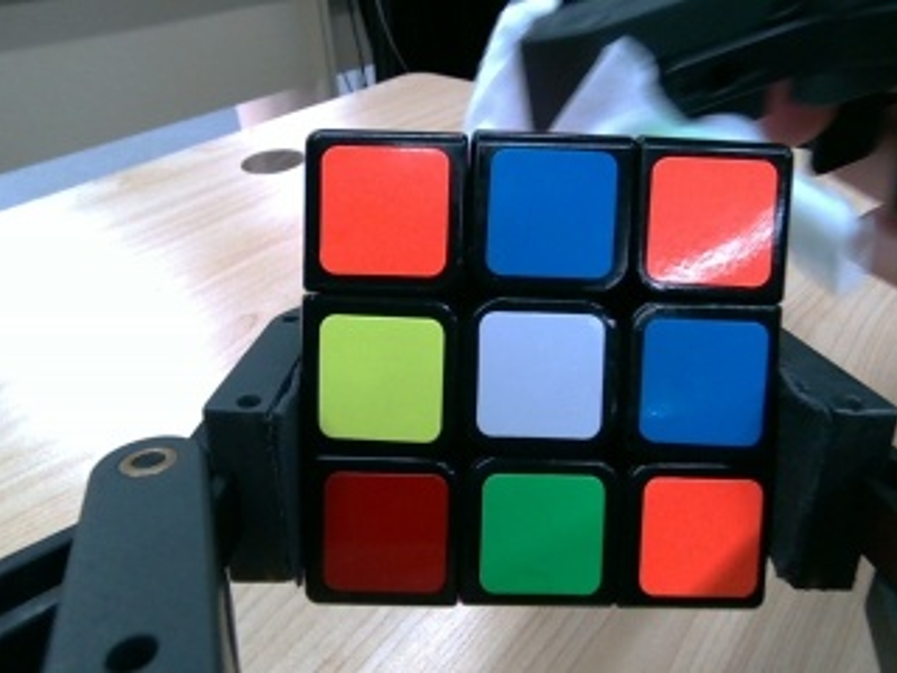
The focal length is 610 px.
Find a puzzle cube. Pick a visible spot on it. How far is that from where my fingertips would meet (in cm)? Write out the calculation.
Where the fingertips would meet: pixel (505, 376), depth ≈ 11.4 cm
Puzzle cube: pixel (542, 368), depth ≈ 7.8 cm
Ahead = object depth - fingertip depth = 7.8 - 11.4 = -3.6 cm
Right of the fingertips ≈ 0.2 cm
Down from the fingertips ≈ -0.3 cm
Straight-line distance = √(ahead² + right² + down²) = √((-3.6)² + 0.2² + (-0.3)²) = 3.6 cm
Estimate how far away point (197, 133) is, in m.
1.604
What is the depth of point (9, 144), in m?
1.303
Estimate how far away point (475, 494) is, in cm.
7.9
